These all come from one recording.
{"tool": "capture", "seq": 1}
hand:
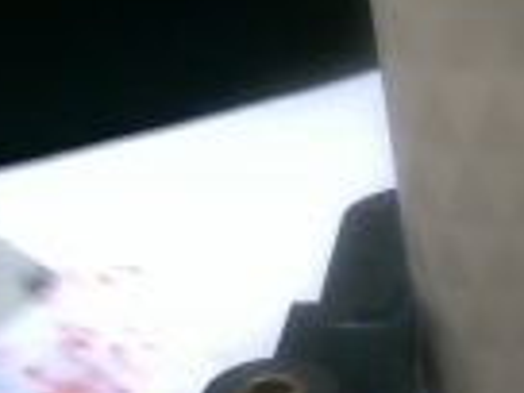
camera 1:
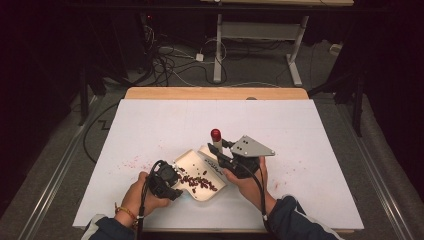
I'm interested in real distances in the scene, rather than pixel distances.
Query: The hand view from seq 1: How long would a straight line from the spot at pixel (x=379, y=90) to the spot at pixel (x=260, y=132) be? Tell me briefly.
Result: Estimated: 0.097 metres.
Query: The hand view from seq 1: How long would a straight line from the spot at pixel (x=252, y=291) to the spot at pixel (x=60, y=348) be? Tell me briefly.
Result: They're about 0.079 metres apart.
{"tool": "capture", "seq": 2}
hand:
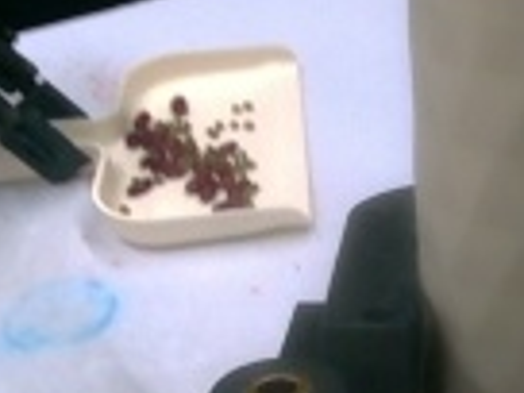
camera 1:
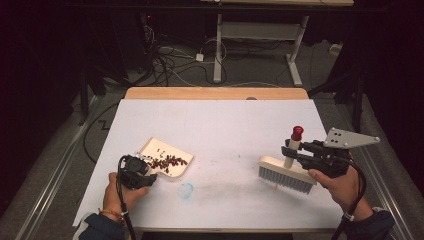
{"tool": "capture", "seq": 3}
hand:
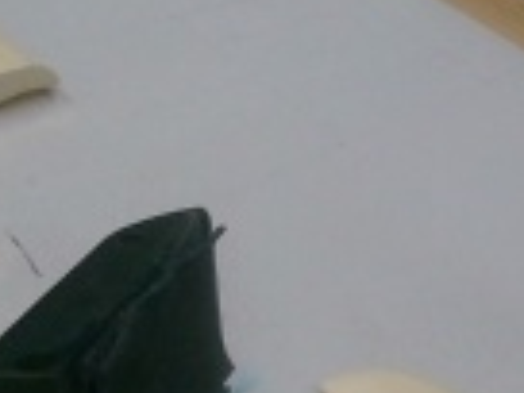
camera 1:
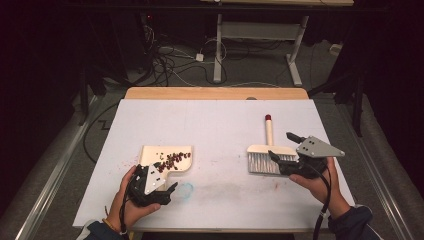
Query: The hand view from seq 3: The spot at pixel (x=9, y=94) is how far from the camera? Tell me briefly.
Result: Roughly 0.355 metres from the viewpoint.
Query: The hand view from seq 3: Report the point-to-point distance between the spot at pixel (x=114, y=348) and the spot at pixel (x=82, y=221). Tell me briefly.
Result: Estimated: 0.242 metres.
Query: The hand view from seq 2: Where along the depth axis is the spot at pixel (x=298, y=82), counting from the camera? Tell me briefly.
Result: Looks like 0.532 metres.
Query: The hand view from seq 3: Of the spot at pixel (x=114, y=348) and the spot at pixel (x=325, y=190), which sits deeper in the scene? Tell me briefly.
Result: Looks like the spot at pixel (x=325, y=190).
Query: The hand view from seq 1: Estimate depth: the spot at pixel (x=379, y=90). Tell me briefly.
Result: 0.555 metres from the camera.
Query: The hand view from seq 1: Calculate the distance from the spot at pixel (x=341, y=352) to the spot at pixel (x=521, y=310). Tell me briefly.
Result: They're about 0.017 metres apart.
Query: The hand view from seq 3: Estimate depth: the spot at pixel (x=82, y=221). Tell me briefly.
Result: Its depth is about 0.312 metres.
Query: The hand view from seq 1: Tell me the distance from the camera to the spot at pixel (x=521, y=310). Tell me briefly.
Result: It's about 0.075 metres away.
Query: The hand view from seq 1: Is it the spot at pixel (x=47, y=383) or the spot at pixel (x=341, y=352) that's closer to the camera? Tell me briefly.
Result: The spot at pixel (x=341, y=352) is in front.
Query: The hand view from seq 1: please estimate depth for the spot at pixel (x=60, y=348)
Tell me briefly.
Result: 0.343 metres.
